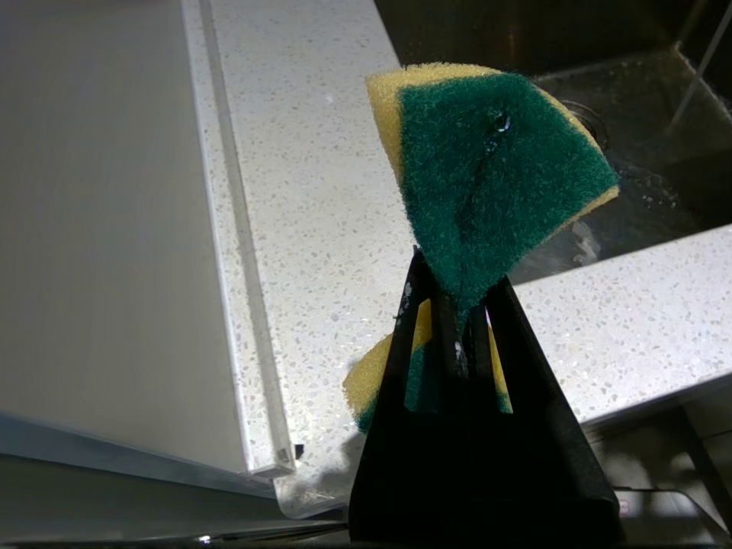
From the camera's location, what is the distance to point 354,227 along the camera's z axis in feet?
1.20

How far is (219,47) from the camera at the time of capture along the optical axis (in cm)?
46.1

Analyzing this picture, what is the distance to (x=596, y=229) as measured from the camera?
55.7 cm

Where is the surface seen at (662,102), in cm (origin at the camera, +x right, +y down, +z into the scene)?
(40.5, -23.5, 64.4)

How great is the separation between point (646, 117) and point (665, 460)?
679 mm

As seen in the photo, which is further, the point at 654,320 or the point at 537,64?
the point at 537,64

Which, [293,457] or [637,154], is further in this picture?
[637,154]

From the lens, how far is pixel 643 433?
3.114 feet

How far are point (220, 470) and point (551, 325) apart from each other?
0.684 feet

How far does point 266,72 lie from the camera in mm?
445

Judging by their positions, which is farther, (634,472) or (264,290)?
(634,472)

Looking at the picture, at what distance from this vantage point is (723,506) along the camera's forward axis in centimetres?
85.9

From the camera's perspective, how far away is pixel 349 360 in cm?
31.9

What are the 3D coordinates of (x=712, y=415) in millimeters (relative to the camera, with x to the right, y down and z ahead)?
(635, 260, 848)

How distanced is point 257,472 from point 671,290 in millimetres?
281

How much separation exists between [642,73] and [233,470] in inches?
28.76

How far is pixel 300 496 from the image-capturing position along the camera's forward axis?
0.935 feet
